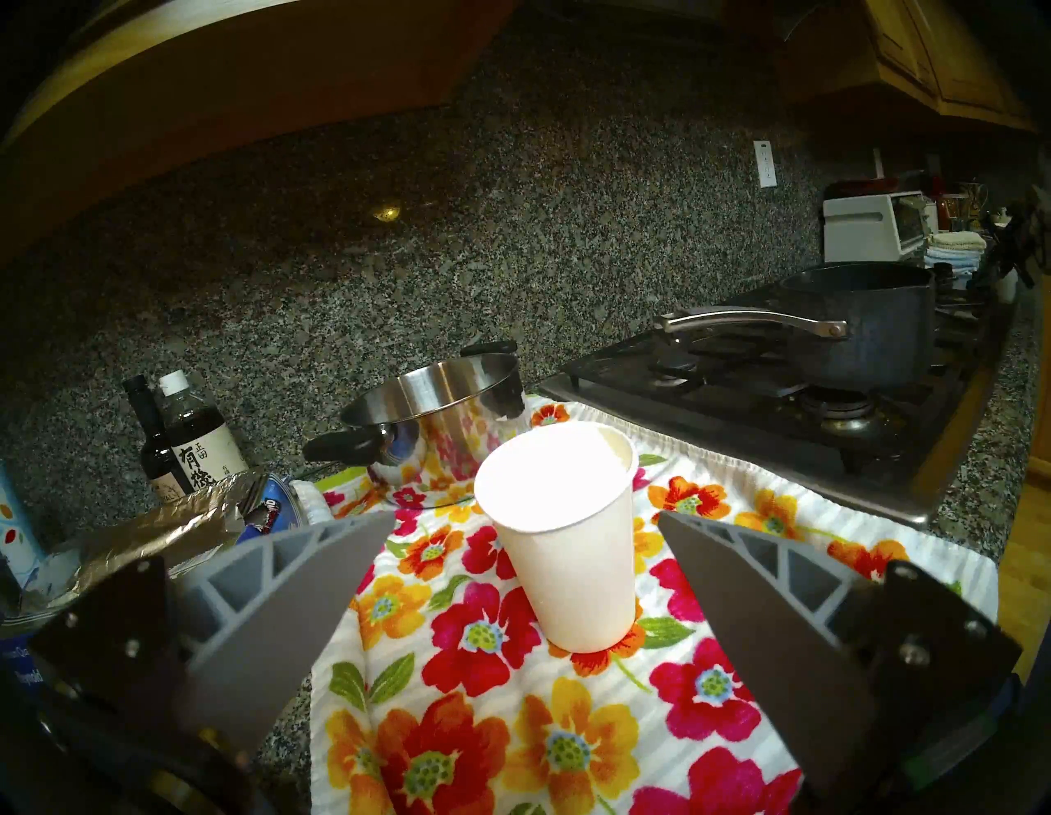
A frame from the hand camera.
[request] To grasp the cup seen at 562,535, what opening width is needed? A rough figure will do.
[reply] Around 7cm across.
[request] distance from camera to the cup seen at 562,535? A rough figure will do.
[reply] It's roughly 17cm from the lens.
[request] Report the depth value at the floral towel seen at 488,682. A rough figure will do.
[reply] I'd estimate 21cm.
